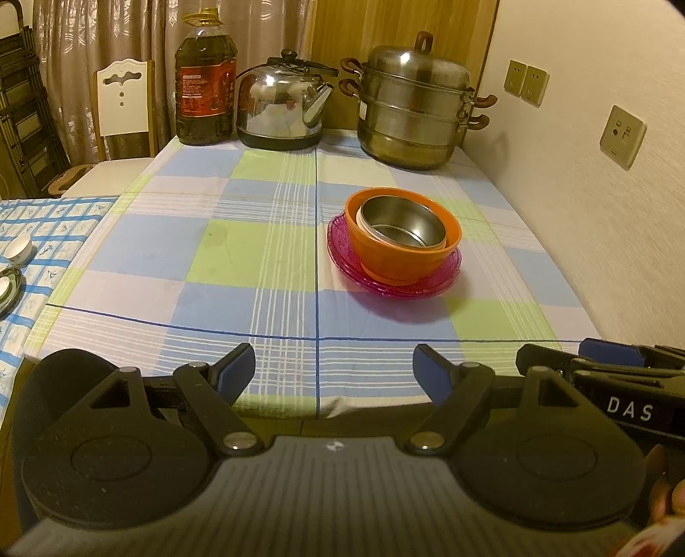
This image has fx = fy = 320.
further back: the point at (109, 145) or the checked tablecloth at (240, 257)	The point at (109, 145)
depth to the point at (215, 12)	533 mm
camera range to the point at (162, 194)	541 mm
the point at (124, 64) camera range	1026 mm
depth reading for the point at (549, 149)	539 mm
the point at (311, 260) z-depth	463 mm
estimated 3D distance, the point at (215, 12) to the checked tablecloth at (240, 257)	627 mm
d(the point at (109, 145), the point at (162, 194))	1511 mm
